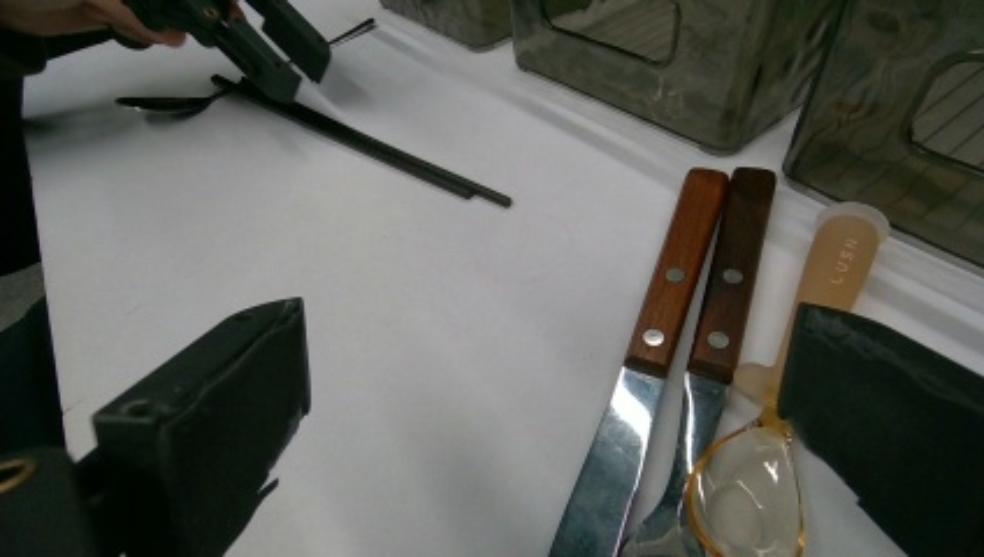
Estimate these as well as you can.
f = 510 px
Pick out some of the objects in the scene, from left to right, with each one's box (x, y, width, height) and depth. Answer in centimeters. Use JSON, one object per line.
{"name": "black spoon", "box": [116, 88, 114, 28], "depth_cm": 32.3}
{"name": "transparent grey plastic bin", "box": [513, 0, 327, 153], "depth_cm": 19.8}
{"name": "clear plastic spoon", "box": [685, 202, 204, 355], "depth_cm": 12.2}
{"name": "transparent grey plastic bin", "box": [784, 0, 200, 274], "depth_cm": 15.9}

